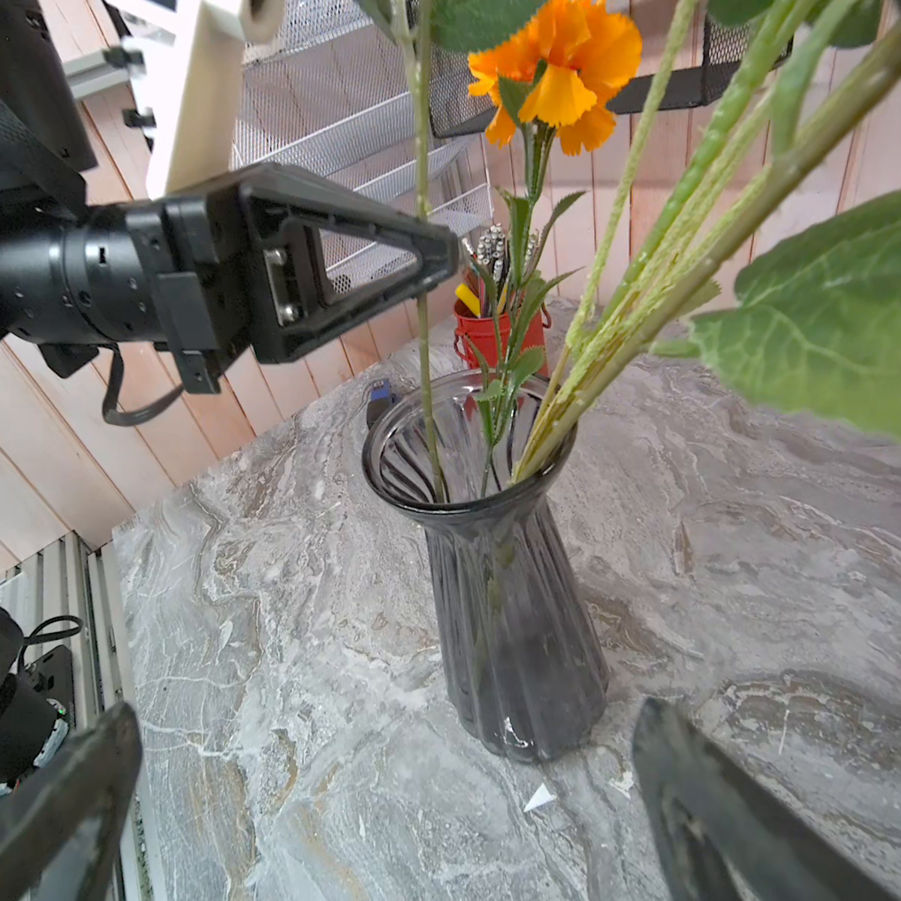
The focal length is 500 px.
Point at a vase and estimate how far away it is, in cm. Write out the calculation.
Position in the image: (527, 673)
Edge pixels: (440, 378), (579, 745)
Apparent span = √((579 - 440)² + (745 - 378)²) = 392 px
Real span ≈ 22.2 cm
Distance = focal length · real span / apparent span = 500 · 22.2 / 392 = 28.3 cm
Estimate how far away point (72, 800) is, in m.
0.075
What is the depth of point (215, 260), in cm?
16.2
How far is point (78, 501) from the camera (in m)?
0.693
